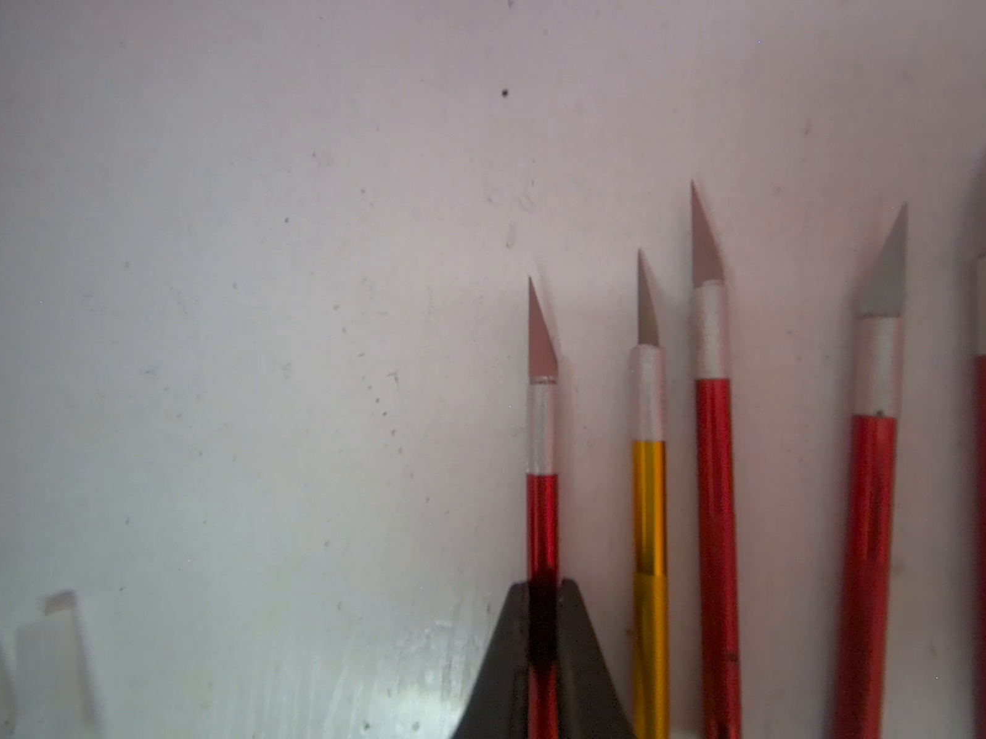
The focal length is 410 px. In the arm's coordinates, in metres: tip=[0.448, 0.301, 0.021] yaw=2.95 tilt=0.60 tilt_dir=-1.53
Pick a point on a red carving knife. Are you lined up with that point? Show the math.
Red carving knife: pixel (544, 448)
Going straight down, the gripper lands at: (550, 604)
Gap right in the image ≈ -0.002 m
Gap up in the image ≈ 0.033 m
Image right, in the arm's axes = (cos(yaw), sin(yaw)) = (cos(2.95), sin(2.95)) = (-0.982, 0.190)
Image up, in the arm's axes = (-sin(yaw), cos(yaw)) = (-0.190, -0.982)
Move = gap right * image right + gap up * image up = -0.002 * (-0.982, 0.190) + 0.033 * (-0.190, -0.982) = (-0.004, -0.033) m
Target = tip + move = (0.448, 0.301) + (-0.004, -0.033) = (0.444, 0.268) m
Distance to move = sqrt((-0.004)^2 + (-0.033)^2) = 0.033 m
Lined up (within 0.02 m)? 0.033 >= 0.02, so no
